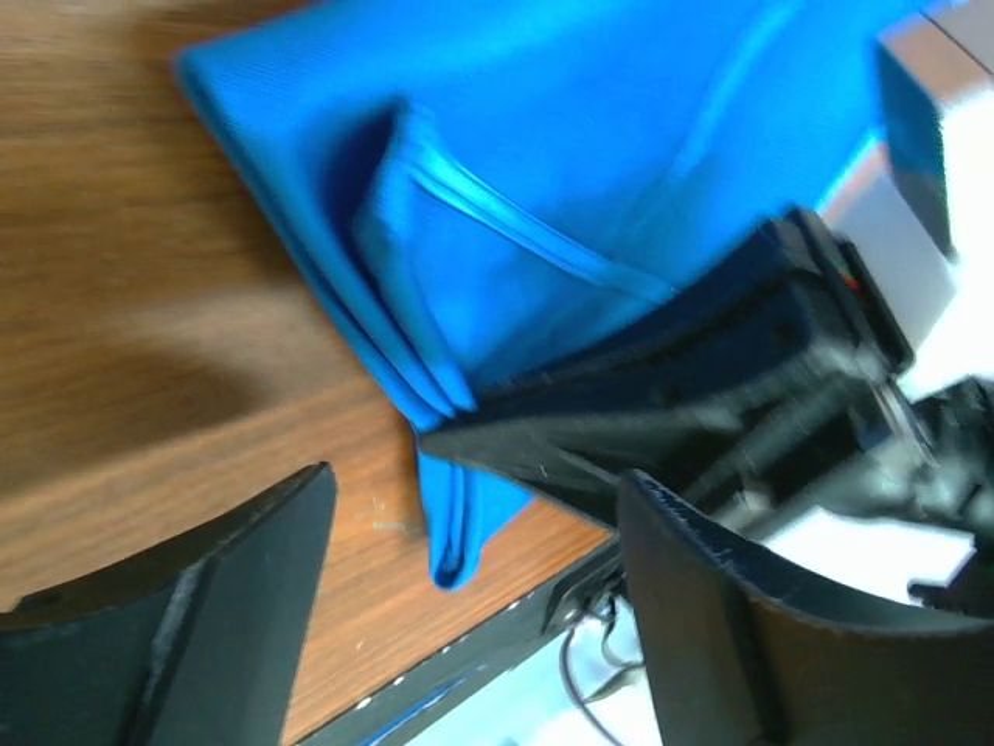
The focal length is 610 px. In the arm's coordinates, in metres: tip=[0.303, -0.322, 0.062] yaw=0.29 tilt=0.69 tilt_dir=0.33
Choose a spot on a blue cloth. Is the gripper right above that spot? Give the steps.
Blue cloth: pixel (488, 179)
Spot straight below the gripper: (388, 387)
Gap right in the image ≈ 0.042 m
Gap up in the image ≈ 0.046 m
Image right, in the arm's axes = (cos(yaw), sin(yaw)) = (cos(0.29), sin(0.29)) = (0.958, 0.286)
Image up, in the arm's axes = (-sin(yaw), cos(yaw)) = (-0.286, 0.958)
Move = gap right × image right + gap up × image up = 0.042 × (0.958, 0.286) + 0.046 × (-0.286, 0.958) = (0.027, 0.056) m
Target = tip + move = (0.303, -0.322) + (0.027, 0.056) = (0.330, -0.266) m
Distance to move = √(0.027² + 0.056²) = 0.062 m
Lined up (within 0.02 m)? 0.062 ≥ 0.02, so no
